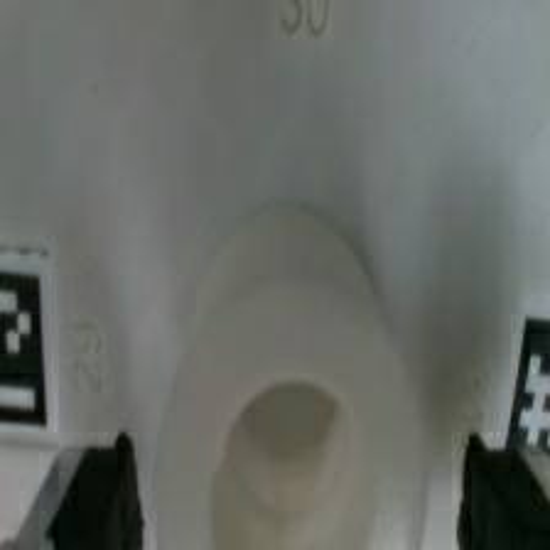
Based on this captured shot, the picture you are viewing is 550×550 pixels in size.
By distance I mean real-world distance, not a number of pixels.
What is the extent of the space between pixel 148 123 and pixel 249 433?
0.043 meters

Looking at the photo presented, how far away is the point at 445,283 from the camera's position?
84 mm

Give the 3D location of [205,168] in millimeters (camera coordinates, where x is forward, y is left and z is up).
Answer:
(79, 15, 12)

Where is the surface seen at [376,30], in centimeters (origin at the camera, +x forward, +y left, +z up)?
(7.5, -1.9, 2.6)

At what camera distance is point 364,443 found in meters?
0.064

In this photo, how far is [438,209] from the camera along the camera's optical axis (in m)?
0.081

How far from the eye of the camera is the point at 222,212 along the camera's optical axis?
0.080m

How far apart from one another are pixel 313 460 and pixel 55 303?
2.32 inches

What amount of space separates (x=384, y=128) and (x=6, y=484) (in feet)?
0.317

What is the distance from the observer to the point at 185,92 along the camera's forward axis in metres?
0.076

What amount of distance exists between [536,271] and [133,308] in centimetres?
8.7

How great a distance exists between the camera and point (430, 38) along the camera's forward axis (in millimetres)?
75

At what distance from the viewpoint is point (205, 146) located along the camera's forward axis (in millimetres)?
78

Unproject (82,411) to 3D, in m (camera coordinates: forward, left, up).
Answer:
(0.087, 0.044, -0.018)

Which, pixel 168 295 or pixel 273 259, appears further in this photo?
pixel 168 295

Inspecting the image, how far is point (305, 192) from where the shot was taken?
8.0 centimetres

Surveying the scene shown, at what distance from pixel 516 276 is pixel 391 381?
43mm

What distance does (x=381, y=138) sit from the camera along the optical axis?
0.078 metres

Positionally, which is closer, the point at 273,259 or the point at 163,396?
the point at 273,259

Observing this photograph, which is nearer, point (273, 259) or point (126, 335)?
point (273, 259)

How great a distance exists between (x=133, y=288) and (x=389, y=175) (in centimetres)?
5.5
